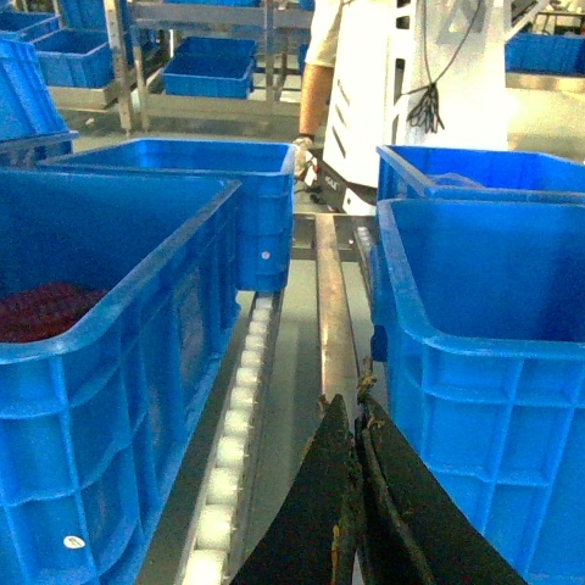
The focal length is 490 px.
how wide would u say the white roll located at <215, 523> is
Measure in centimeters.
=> 2.3 cm
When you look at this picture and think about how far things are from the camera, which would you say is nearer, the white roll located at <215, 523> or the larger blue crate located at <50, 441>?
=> the larger blue crate
